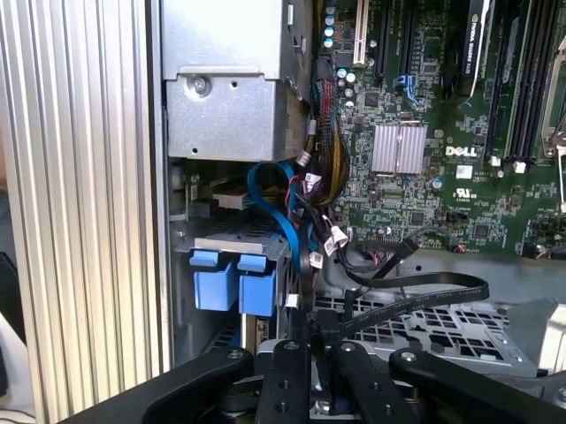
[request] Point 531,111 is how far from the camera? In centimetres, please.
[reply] It's about 28.6 centimetres away.
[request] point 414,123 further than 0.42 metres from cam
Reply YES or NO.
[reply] NO
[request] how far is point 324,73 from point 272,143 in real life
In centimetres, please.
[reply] Approximately 9.1 centimetres.
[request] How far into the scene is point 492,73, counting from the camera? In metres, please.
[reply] Looks like 0.288 metres.
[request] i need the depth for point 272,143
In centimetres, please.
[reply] Roughly 19.1 centimetres from the viewpoint.
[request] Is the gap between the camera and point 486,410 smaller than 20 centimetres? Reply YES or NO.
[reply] YES
